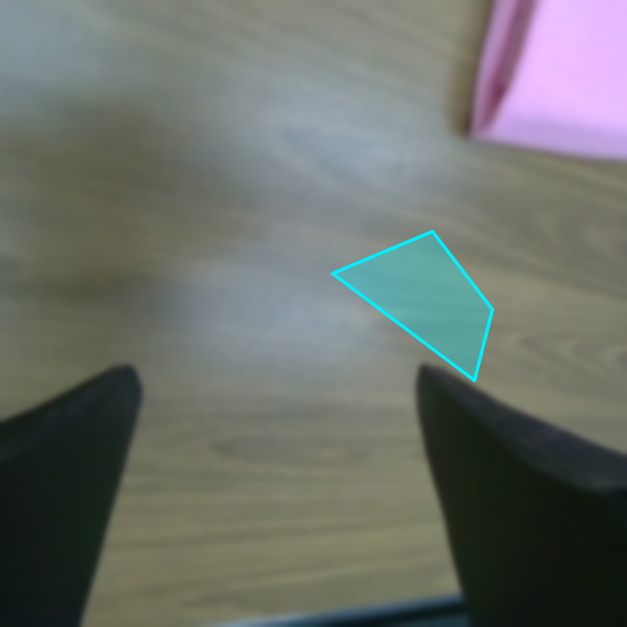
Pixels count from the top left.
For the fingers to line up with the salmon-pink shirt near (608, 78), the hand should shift 0.140 m right.
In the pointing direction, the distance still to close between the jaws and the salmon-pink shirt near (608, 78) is 0.136 m.
